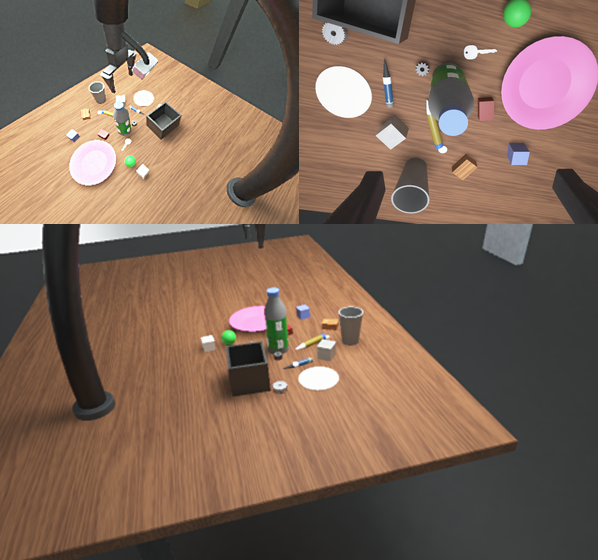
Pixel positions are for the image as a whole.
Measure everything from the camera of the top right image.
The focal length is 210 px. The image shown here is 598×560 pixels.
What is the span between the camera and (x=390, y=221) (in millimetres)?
1634

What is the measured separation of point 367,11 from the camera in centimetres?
32.1

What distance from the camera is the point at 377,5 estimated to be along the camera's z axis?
1.042ft

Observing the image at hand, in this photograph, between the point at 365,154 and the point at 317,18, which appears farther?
the point at 365,154

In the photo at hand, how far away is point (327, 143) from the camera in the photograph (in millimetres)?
415

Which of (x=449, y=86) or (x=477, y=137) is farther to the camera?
(x=477, y=137)

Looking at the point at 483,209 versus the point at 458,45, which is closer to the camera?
the point at 458,45

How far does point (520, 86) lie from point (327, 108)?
0.350 metres

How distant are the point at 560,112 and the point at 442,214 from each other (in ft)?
1.151

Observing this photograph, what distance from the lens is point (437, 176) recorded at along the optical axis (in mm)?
458

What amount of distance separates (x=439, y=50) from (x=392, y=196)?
25.9 centimetres

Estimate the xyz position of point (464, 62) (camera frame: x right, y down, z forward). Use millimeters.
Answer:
(27, -85, 360)

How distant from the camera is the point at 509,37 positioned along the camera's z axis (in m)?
0.346

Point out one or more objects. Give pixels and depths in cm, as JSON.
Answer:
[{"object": "ball", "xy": [517, 13], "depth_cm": 29.5}, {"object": "gear", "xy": [421, 71], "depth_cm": 35.2}, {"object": "marker", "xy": [387, 86], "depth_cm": 35.9}, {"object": "block", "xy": [485, 108], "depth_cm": 37.4}, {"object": "cube", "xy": [392, 132], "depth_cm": 36.7}, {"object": "key", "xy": [475, 51], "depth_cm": 35.0}]

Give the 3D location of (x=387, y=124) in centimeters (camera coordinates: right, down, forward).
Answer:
(-10.7, 2.2, 37.3)

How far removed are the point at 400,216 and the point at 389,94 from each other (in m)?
0.311

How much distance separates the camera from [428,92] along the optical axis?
37.9 cm

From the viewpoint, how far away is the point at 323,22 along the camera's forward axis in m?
0.328
